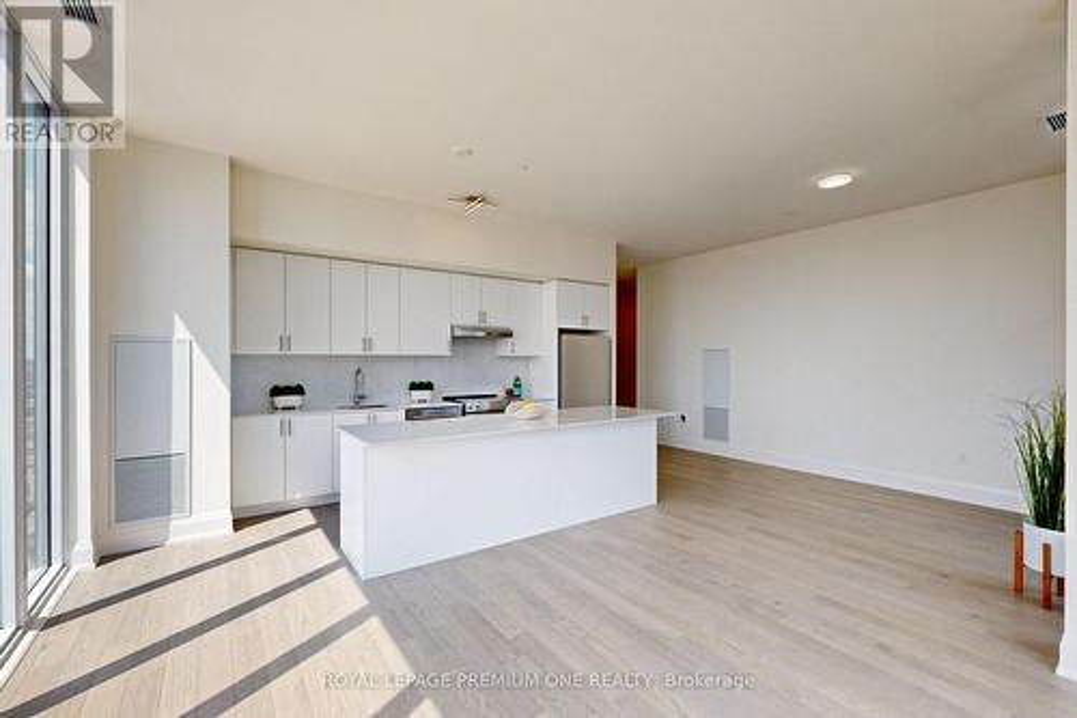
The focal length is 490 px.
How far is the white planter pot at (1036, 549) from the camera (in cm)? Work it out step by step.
Edges: (1024, 521), (1063, 576)
Actual size ≈ 35.0 cm
Apparent size = √((1063 − 1024)² + (576 − 521)²) = 67 px
Depth = focal length × actual size / apparent size = 490 × 35.0 / 67 = 256.0 cm
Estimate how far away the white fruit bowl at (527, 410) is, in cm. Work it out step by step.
Edges: (505, 409), (549, 409)
Actual size ≈ 34.1 cm
Apparent size = 549 − 505 = 44 px
Depth = focal length × actual size / apparent size = 490 × 34.1 / 44 = 379.8 cm
